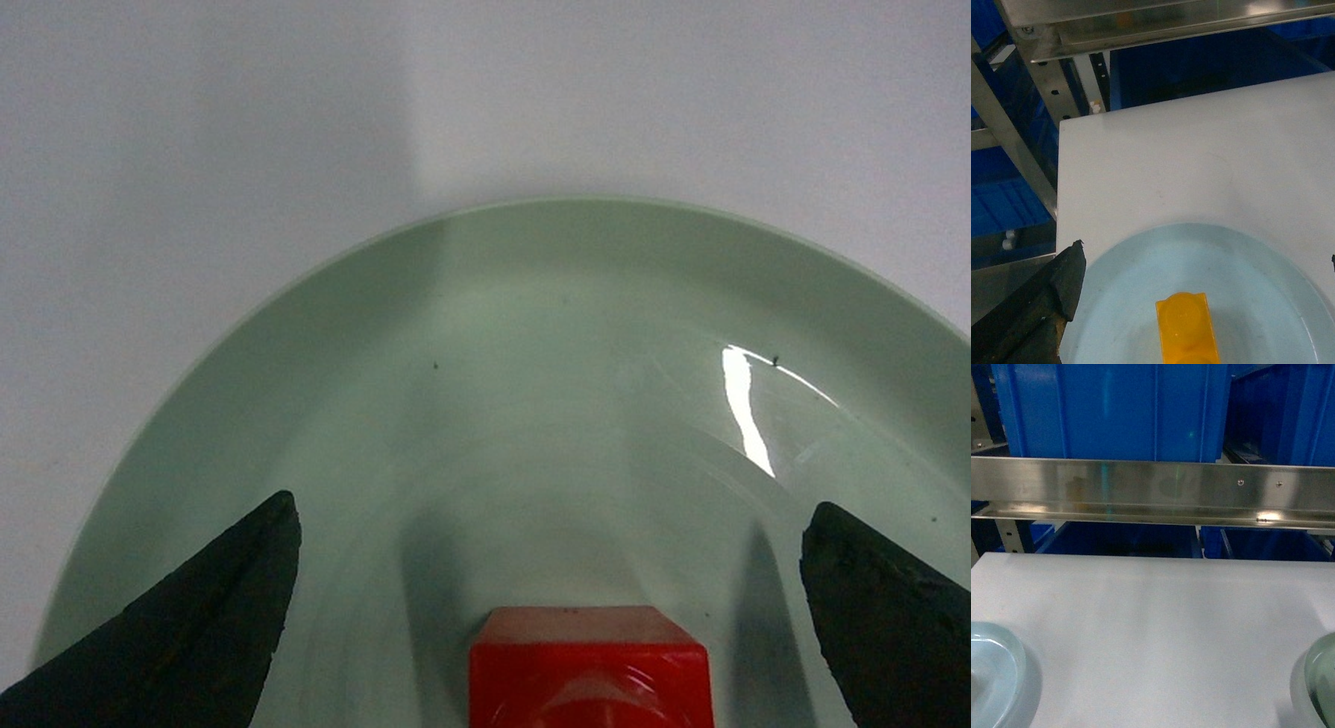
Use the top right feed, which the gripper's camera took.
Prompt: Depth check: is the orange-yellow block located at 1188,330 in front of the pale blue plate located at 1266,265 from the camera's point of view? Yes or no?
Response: yes

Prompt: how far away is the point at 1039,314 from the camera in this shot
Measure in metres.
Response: 0.077 m

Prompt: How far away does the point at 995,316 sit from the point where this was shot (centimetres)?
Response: 7.1 cm

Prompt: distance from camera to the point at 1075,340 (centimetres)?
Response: 20.6 cm

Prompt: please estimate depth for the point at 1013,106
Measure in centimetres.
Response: 49.9 cm

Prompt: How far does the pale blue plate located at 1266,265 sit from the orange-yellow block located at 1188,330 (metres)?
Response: 0.091 m

